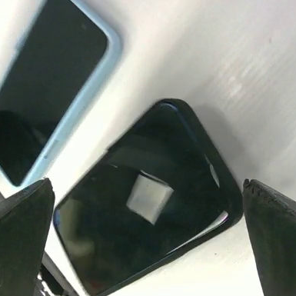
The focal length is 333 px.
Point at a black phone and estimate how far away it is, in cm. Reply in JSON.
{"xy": [126, 232], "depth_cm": 21.9}
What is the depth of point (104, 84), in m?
0.23
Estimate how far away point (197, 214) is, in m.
0.19
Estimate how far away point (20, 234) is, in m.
0.11
